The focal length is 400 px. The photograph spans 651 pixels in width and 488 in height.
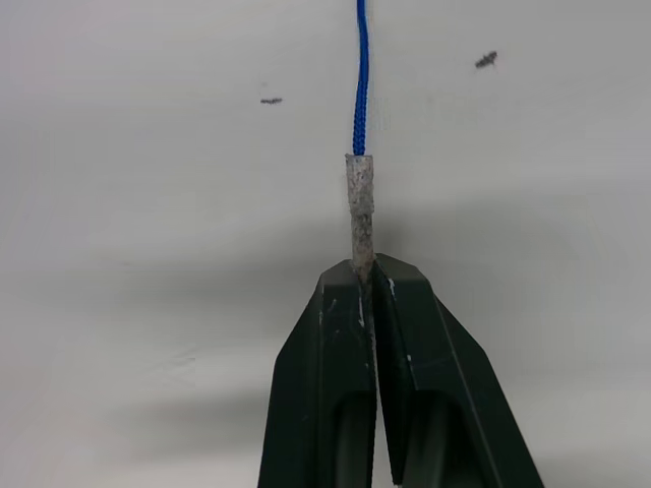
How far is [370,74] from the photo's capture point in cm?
9.4

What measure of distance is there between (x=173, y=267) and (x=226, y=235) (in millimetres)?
18

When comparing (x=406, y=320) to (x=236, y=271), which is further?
(x=236, y=271)

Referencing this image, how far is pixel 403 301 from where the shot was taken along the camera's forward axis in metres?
0.072

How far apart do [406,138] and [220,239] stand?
0.053 m

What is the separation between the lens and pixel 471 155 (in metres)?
0.098

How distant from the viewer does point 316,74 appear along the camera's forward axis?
9.6cm

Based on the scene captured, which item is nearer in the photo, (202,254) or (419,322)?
(419,322)

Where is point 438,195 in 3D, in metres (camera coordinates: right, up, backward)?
(0.028, 0.011, -0.097)

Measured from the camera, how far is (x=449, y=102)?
97 millimetres

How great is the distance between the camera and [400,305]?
2.81 inches

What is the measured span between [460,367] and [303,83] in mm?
72

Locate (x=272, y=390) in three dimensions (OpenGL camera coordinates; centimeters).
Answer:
(-0.8, -2.4, -6.3)

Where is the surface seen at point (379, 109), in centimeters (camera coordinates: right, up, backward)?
(1.3, 3.1, -9.5)

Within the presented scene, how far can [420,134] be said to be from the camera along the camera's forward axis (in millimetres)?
96

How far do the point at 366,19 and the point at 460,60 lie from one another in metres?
0.025

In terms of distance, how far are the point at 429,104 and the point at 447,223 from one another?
0.029 m

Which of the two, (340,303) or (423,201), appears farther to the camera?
(423,201)

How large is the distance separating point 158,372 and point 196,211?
47mm

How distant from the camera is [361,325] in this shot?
67 millimetres

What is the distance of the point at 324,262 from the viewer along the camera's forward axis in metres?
0.100
